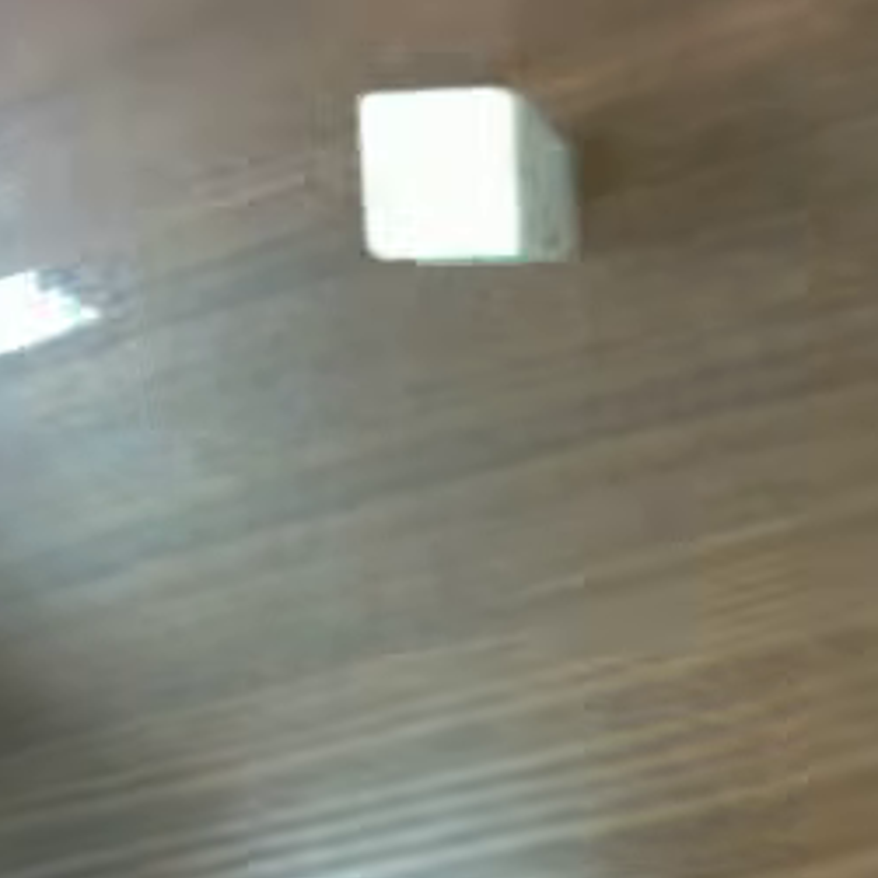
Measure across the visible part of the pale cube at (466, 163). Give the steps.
Actual span ≈ 3.2 cm
Edges: (463, 89), (472, 264)
Span in pixels = √((472 − 463)² + (264 − 89)²) = 175 px
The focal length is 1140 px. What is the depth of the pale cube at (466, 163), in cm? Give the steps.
Distance = focal length × actual span ÷ span in pixels = 1140 × 3.2 ÷ 175 = 20.8 cm
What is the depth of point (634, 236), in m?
0.302
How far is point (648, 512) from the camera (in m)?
0.323
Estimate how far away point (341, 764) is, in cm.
36.1
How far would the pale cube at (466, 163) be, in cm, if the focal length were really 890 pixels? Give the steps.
Distance = focal length × actual span ÷ span in pixels = 890 × 3.2 ÷ 175 = 16.3 cm
